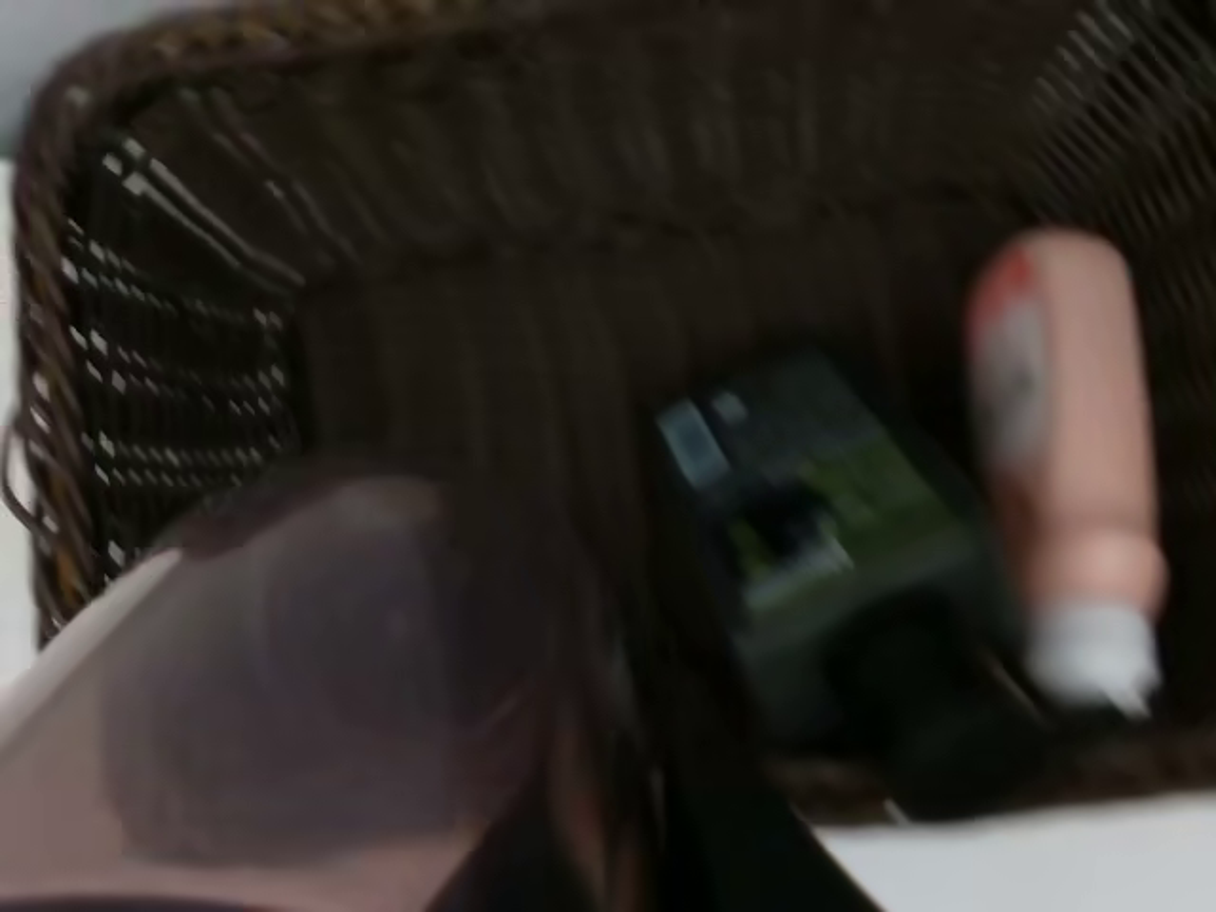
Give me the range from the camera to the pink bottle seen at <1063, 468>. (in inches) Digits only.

10.3

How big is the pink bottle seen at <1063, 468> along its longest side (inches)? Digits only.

4.5

